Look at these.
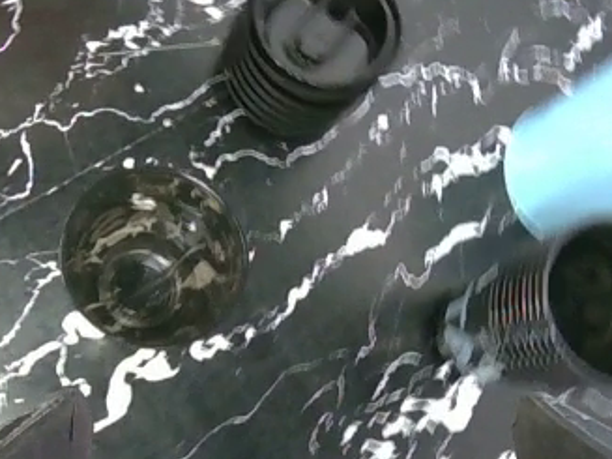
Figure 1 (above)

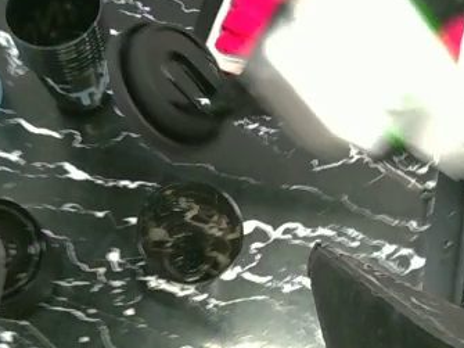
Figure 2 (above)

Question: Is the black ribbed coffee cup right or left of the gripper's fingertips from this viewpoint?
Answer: left

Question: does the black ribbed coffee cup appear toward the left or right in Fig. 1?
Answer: right

